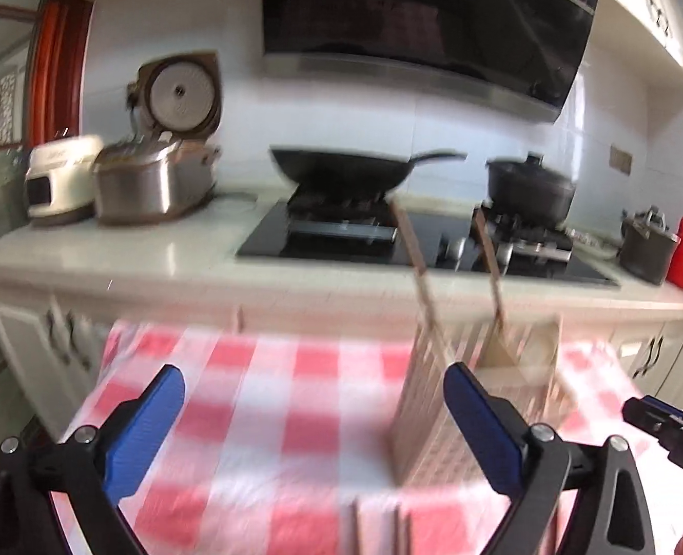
**Question:** Relative to the camera, is the spot at column 167, row 413 nearer than the spot at column 525, row 359? (yes/no)
**Answer:** Yes

**Question:** I want the depth gap: how far behind the spot at column 502, row 381 is the spot at column 326, row 500 (centimeters)? Just the number.
**Answer:** 5

**Question:** I want the one farther from the camera, the spot at column 104, row 126 or the spot at column 153, row 68.
**Answer:** spot at column 104, row 126

